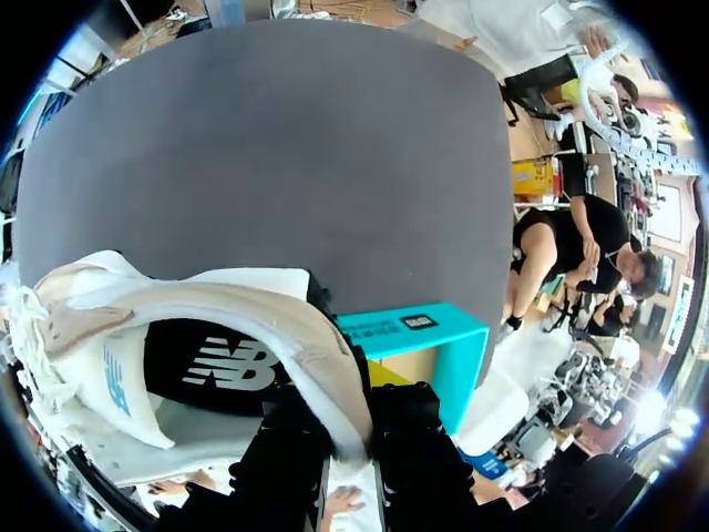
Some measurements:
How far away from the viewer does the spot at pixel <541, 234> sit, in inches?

about 27 inches

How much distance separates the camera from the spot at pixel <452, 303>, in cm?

about 49 centimeters

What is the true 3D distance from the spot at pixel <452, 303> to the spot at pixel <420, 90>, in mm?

about 476 millimeters

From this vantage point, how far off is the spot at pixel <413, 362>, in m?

about 0.49 meters

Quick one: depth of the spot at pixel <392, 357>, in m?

about 0.47 meters

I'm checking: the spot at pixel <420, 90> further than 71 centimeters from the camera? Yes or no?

no

